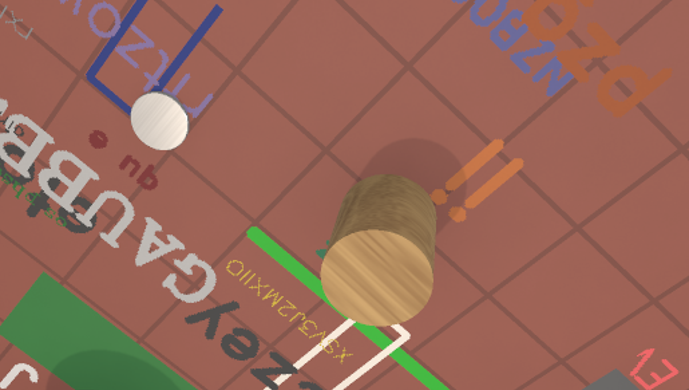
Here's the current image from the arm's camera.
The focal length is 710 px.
Of the coin at [159, 121] and the cylinder at [381, 252], the lower depth value goes to the cylinder.
The camera sees point [436, 129] at a depth of 232 mm.
Comparing point [16, 62] and point [72, 296], the more distant object is point [72, 296].
Measured point to point, the coin at [159, 121] and the cylinder at [381, 252] are 92 mm apart.
The distance between the lens and point [70, 125] is 250 mm.
